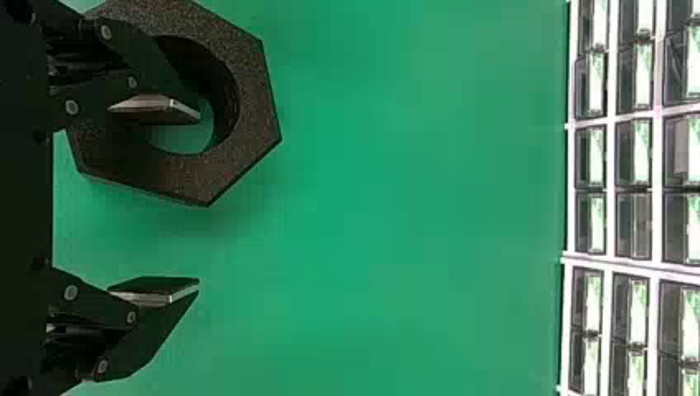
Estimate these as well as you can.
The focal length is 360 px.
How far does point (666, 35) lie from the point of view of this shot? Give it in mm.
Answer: 362 mm
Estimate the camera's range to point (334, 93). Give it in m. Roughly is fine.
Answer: 0.29 m
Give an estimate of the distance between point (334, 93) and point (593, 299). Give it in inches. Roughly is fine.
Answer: 15 in
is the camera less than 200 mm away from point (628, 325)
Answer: no
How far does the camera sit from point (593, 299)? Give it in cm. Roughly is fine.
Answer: 41 cm
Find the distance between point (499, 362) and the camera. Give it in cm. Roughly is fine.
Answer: 39 cm
